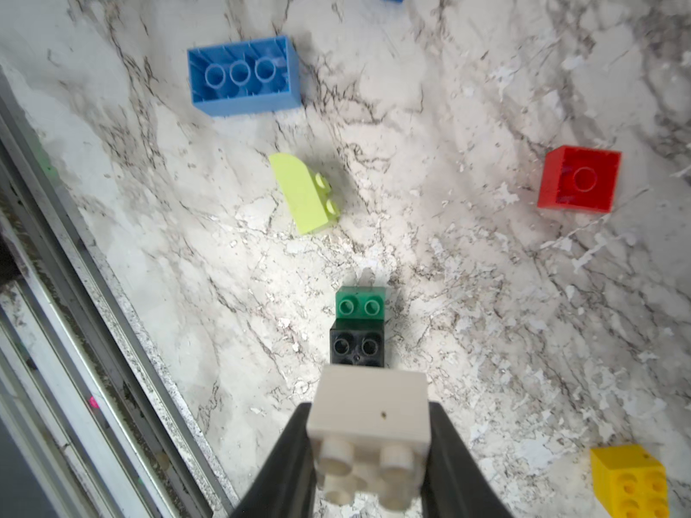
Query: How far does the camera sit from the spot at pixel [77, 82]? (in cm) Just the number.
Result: 22.1
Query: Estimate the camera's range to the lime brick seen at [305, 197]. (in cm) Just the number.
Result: 17.1
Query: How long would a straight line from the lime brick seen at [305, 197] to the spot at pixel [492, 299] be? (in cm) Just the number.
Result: 13.6
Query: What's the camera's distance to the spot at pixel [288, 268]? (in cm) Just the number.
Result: 20.9
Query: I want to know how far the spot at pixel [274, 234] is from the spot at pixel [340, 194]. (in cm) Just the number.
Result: 5.4
